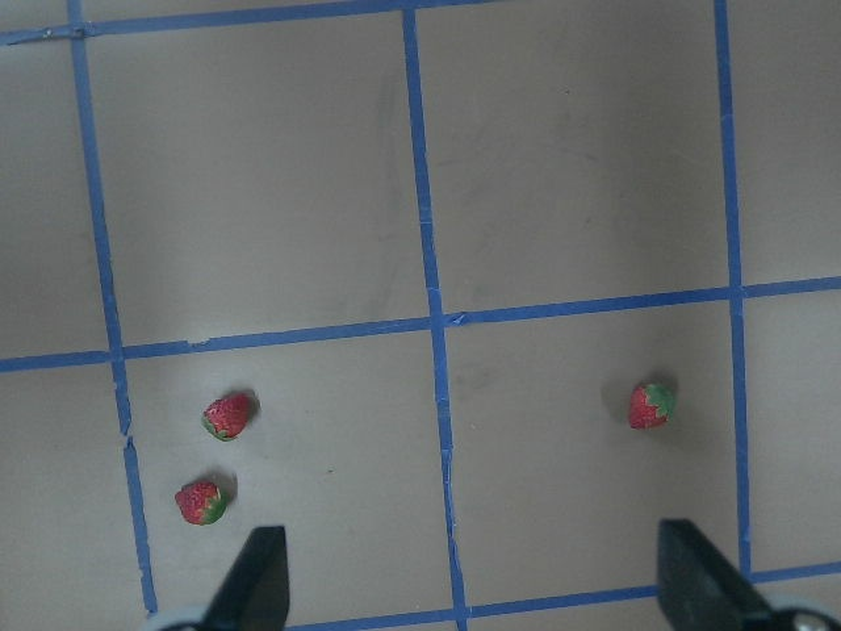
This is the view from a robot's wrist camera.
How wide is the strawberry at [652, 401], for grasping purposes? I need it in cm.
3.1
